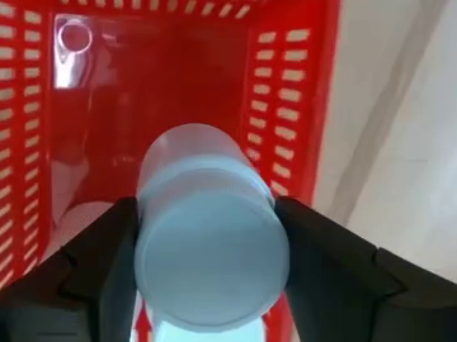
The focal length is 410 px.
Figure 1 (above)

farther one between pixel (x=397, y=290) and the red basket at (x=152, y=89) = the red basket at (x=152, y=89)
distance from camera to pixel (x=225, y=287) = 9cm
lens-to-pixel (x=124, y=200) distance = 10cm
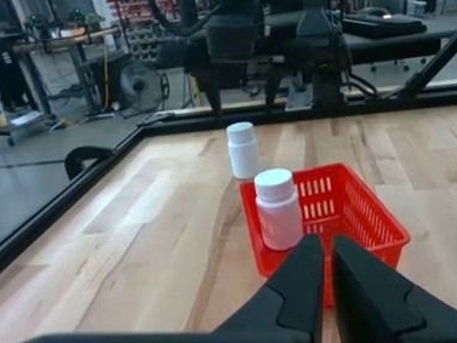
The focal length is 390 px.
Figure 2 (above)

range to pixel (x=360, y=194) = 35cm
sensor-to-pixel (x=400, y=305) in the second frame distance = 6cm
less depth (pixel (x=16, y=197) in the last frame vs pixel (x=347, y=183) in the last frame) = pixel (x=347, y=183) in the last frame
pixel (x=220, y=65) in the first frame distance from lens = 18cm
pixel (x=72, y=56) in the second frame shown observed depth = 369cm
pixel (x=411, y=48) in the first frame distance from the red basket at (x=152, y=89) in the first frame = 12cm
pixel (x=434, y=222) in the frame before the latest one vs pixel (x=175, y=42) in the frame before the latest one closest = pixel (x=175, y=42) in the frame before the latest one
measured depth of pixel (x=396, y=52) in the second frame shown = 102cm
